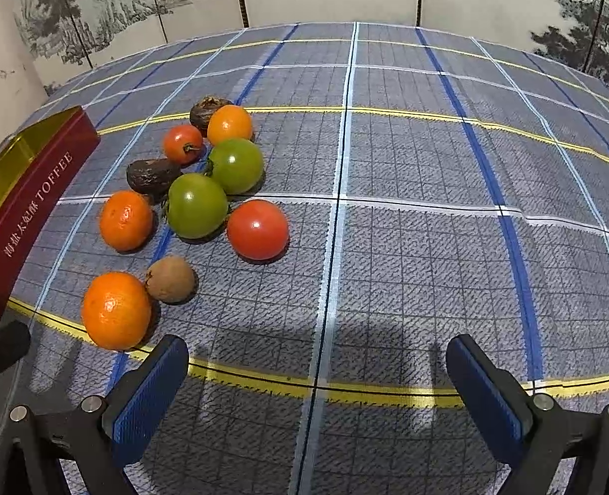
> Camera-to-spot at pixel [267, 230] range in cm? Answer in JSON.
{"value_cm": 15}
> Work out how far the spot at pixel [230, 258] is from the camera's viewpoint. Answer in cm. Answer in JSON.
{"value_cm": 17}
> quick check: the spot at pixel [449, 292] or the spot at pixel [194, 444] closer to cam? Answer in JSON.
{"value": "spot at pixel [194, 444]"}
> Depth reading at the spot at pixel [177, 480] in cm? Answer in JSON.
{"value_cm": 10}
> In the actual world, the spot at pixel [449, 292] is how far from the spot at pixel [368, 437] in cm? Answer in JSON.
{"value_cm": 8}
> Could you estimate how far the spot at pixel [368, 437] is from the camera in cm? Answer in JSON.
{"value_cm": 11}
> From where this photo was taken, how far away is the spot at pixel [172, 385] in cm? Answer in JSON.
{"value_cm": 9}
